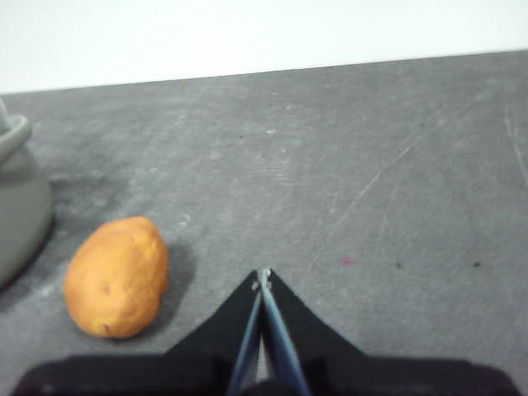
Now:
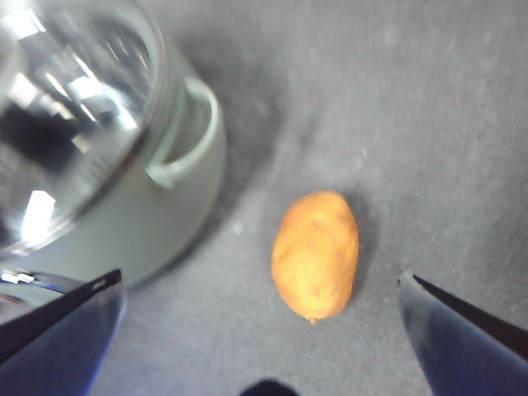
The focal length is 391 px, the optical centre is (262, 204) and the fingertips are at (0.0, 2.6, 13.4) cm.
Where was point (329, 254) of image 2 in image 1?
[124, 248]
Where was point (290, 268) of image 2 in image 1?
[79, 267]
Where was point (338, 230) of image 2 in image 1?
[138, 233]
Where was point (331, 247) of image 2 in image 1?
[127, 243]
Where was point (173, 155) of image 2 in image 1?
out of view
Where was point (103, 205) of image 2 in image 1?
out of view
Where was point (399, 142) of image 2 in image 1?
[218, 208]
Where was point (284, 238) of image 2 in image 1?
[81, 250]
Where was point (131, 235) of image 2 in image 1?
out of view
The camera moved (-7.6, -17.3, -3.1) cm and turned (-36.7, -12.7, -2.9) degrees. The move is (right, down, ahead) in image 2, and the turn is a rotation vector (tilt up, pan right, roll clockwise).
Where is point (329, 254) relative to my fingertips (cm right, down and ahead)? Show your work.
In image 1: (124, 248)
Lens distortion: small
Without the rotation = (124, 248) rotated by (36.7, 12.7, 2.9) degrees = (210, -26)
Parallax in y = -26 - 254 = -280 px
Pixels from centre = -26 - 204 = -230 px
Depth = (focal length * move down - pixels from centre * move ahead) / parallax = (391 * (-17.3) - (-230) * (-3.1)) / (-280) = (-6764.3 - 713) / (-280) = -7477.3 / (-280) = 26.7 cm
Right of the camera = (x - centre x) * depth / focal length = (329 - 262) * 26.7 / 391 = 4.6 cm
Down from the camera = (y - centre y) * depth / focal length = (254 - 204) * 26.7 / 391 = 3.4 cm
From the fingertips = (right, down, depth) - fingertips = (4.6, 3.4, 26.7) - (0.0, 2.6, 13.4) = (4.6, 0.8, 13.3) cm
Between the fingers? no
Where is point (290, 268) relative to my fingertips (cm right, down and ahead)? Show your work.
In image 1: (79, 267)
Lens distortion: small
Without the rotation = (79, 267) rotated by (36.7, 12.7, 2.9) degrees = (168, -4)
Parallax in y = -4 - 268 = -272 px
Pixels from centre = -4 - 204 = -208 px
Depth = (focal length * move down - pixels from centre * move ahead) / parallax = (391 * (-17.3) - (-208) * (-3.1)) / (-272) = (-6764.3 - 644.8) / (-272) = -7409.1 / (-272) = 27.2 cm
Right of the camera = (x - centre x) * depth / focal length = (290 - 262) * 27.2 / 391 = 1.9 cm
Down from the camera = (y - centre y) * depth / focal length = (268 - 204) * 27.2 / 391 = 4.5 cm
From the fingertips = (right, down, depth) - fingertips = (1.9, 4.5, 27.2) - (0.0, 2.6, 13.4) = (1.9, 1.9, 13.8) cm
Between the fingers? no
